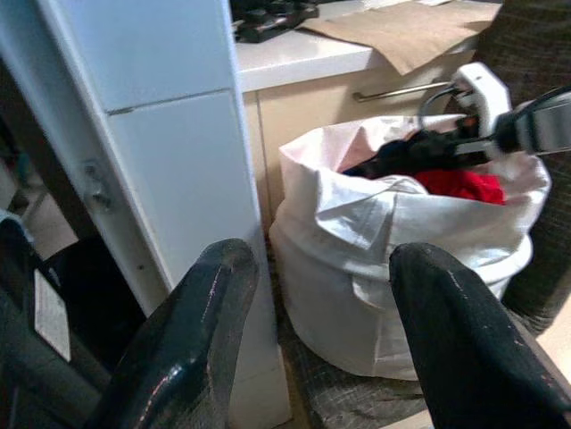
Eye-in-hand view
Q: How far does the camera sit from point x=59, y=30?
A: 25.7 cm
Q: What's the depth to point x=277, y=91?
A: 58.1 cm
Q: How much farther from the camera is point x=525, y=253 than point x=86, y=157?
A: 10.1 cm
Q: Which one's nearer, point x=463, y=164 or point x=26, y=53?
A: Point x=26, y=53
Q: In this picture, how far from the camera is point x=24, y=88?
A: 28.1 cm
